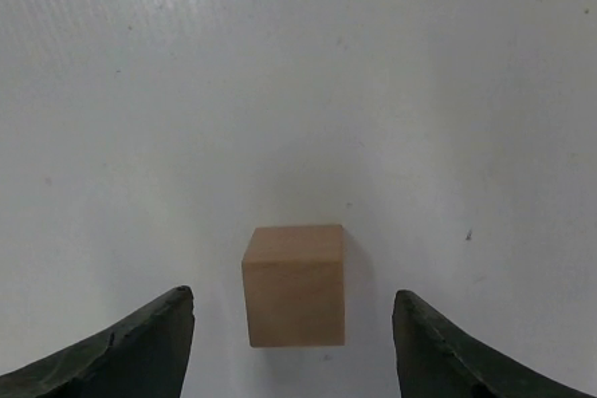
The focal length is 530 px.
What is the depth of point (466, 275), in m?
0.183
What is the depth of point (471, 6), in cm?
15.2
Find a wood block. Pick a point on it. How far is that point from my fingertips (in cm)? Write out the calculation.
Where the fingertips would meet: at (291, 301), depth: about 14.9 cm
Wood block: at (291, 264), depth: about 15.3 cm
Forward = object depth - fingertip depth = 15.3 - 14.9 = 0.4 cm
Right of the fingertips: about 0.0 cm
Down from the fingertips: about -1.0 cm
Straight-line distance = sqrt(forward^2 + right^2 + down^2) = sqrt(0.4^2 + 0.0^2 + (-1.0)^2) = 1.1 cm
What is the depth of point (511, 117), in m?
0.163
